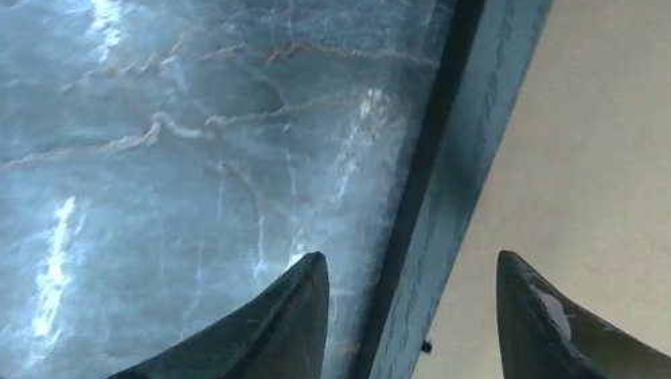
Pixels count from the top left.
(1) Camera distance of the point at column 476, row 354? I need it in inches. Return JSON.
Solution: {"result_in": 8.1}
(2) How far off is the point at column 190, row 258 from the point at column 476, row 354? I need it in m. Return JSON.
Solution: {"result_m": 0.106}
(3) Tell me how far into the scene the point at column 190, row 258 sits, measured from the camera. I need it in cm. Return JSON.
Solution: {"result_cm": 17.0}
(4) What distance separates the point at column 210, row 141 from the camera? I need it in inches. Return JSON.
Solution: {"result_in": 5.8}
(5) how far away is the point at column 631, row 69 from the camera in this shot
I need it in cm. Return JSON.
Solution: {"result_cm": 14.4}
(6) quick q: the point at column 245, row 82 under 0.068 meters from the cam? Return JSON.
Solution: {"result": false}
